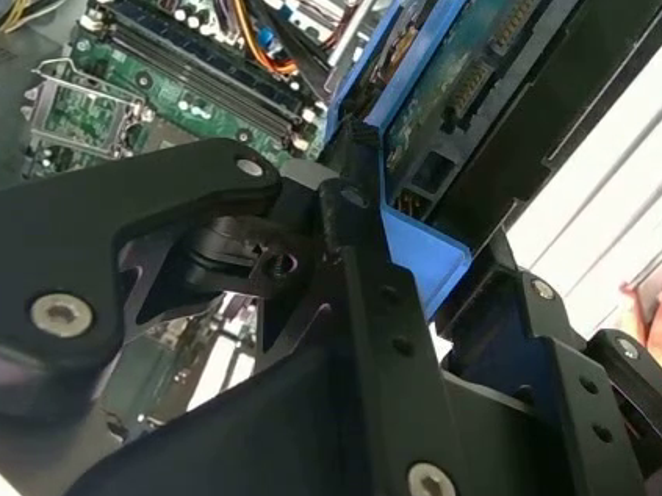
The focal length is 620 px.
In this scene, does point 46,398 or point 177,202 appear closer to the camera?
point 46,398

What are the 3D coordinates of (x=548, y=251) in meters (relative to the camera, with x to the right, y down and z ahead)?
(0.169, 0.002, 0.473)

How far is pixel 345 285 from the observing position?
3.58 inches

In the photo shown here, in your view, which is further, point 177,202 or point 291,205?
point 291,205

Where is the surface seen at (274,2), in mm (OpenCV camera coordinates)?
(-32, -138, 345)

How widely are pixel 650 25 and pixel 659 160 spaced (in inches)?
14.54

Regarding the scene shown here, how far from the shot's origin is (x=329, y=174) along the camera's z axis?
131 mm

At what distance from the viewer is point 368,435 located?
6.8cm

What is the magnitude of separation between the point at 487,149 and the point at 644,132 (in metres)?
0.352

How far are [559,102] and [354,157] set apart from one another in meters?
0.047

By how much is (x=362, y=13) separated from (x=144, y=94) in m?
0.219

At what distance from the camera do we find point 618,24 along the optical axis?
0.104m

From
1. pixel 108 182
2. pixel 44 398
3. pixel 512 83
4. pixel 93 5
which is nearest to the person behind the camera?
pixel 44 398

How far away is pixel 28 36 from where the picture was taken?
41.4 centimetres

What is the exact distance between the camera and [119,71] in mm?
419

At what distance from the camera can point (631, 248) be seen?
463 mm

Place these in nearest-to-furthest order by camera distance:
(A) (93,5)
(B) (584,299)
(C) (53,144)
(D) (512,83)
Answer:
1. (D) (512,83)
2. (A) (93,5)
3. (C) (53,144)
4. (B) (584,299)

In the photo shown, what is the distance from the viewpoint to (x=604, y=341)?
0.394 feet

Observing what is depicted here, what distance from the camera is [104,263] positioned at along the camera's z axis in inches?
3.13

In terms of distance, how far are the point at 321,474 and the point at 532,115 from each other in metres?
0.080

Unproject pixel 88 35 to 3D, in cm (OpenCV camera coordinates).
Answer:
(-15.8, -13.9, 40.8)

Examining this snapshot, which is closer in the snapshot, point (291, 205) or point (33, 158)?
point (291, 205)

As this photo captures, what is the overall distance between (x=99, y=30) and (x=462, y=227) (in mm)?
341
